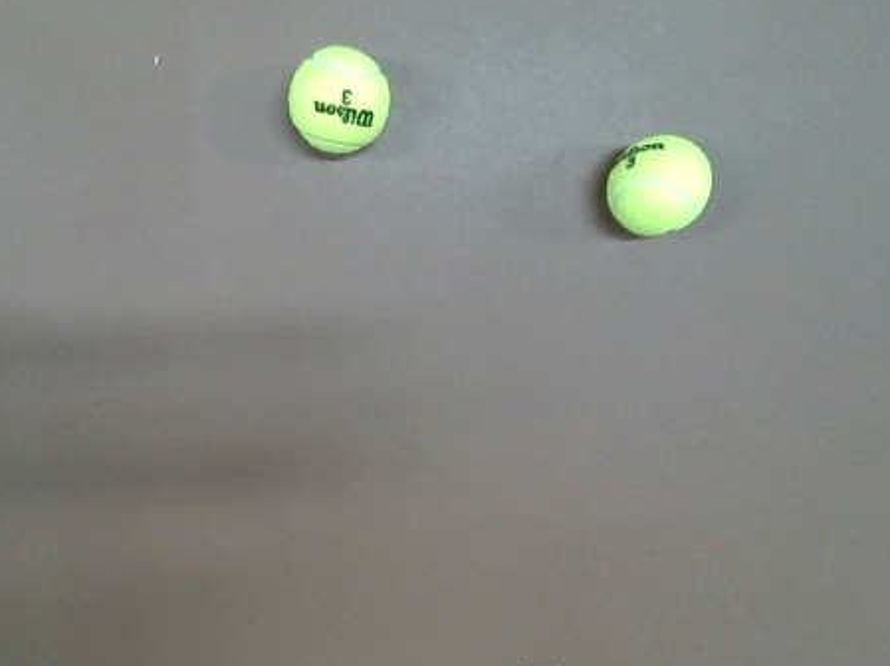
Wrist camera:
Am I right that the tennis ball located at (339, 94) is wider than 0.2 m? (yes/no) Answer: No
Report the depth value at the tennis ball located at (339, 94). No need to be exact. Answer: 0.50 m
